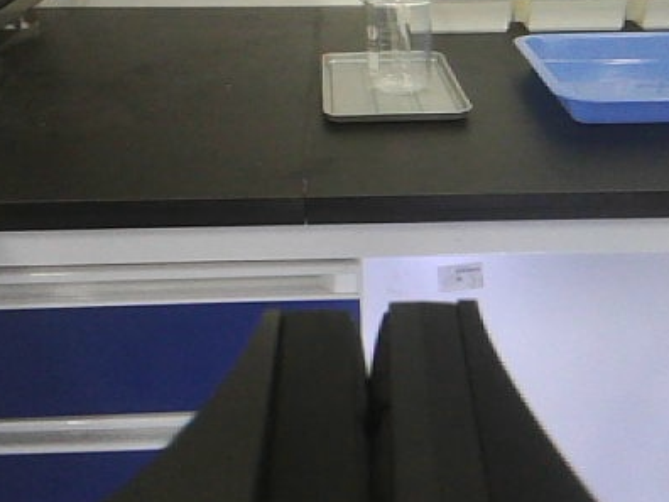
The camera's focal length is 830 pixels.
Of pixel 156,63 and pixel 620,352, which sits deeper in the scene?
pixel 620,352
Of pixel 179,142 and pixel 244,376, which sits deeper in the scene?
pixel 179,142
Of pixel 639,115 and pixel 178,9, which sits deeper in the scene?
pixel 178,9
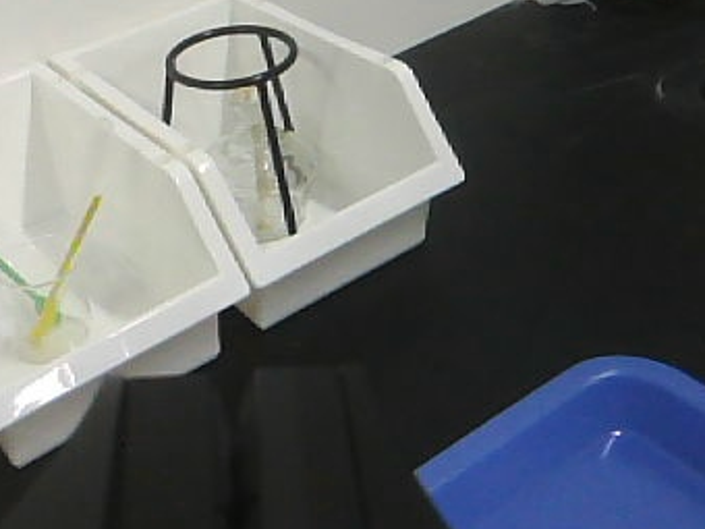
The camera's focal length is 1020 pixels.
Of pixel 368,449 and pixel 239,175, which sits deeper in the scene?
pixel 239,175
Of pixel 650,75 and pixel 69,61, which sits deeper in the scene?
pixel 650,75
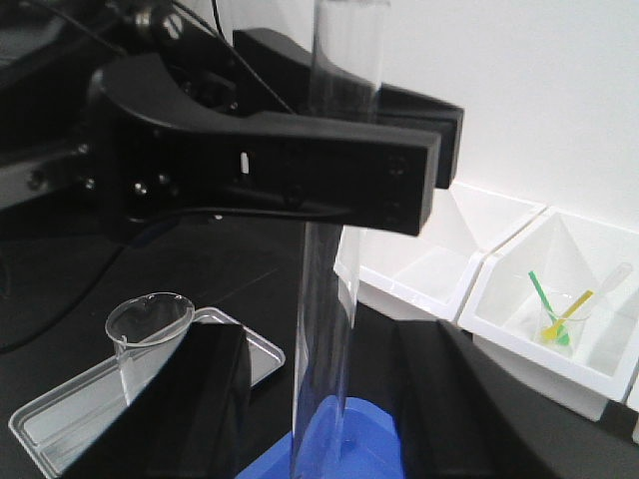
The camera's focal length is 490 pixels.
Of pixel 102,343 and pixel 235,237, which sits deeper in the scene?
pixel 235,237
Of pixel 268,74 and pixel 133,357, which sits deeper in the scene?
pixel 133,357
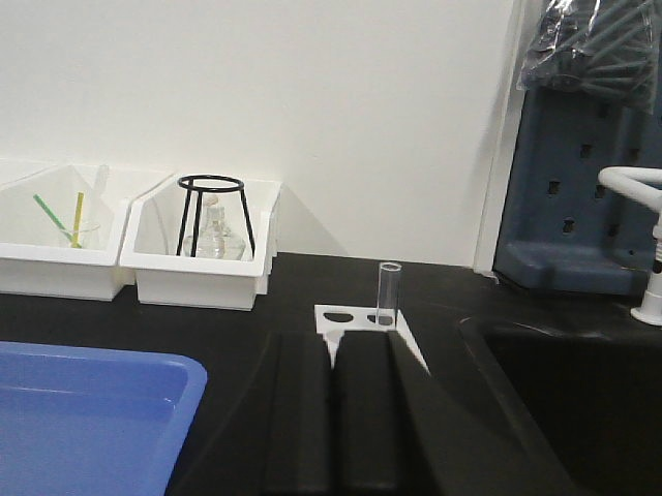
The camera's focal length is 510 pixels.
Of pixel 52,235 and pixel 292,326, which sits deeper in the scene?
pixel 52,235
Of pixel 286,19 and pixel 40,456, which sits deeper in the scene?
pixel 286,19
